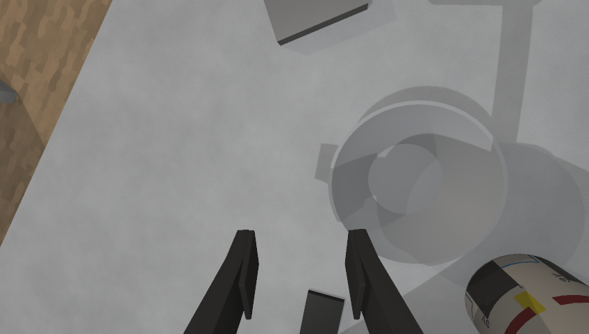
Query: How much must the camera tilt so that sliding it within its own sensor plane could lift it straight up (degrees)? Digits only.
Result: 77
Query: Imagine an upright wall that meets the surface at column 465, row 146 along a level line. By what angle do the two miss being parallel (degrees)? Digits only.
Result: 43
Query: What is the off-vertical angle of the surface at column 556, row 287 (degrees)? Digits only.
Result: 0
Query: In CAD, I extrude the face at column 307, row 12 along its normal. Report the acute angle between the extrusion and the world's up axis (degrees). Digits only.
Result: 0
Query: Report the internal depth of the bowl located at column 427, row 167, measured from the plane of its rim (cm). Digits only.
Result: 2.6
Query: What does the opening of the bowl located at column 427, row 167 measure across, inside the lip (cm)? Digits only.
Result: 9.6
